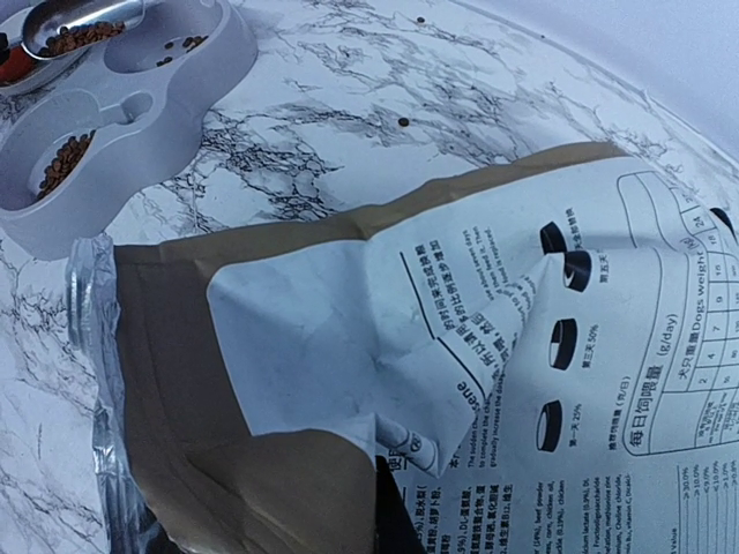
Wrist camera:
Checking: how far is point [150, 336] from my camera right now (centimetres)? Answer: 9.7 cm
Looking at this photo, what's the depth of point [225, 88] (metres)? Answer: 0.319 m
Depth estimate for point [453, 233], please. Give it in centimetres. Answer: 12.4 cm
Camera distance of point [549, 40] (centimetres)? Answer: 37.1 cm
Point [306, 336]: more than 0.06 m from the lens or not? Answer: Yes
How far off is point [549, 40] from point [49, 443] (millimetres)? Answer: 621 mm
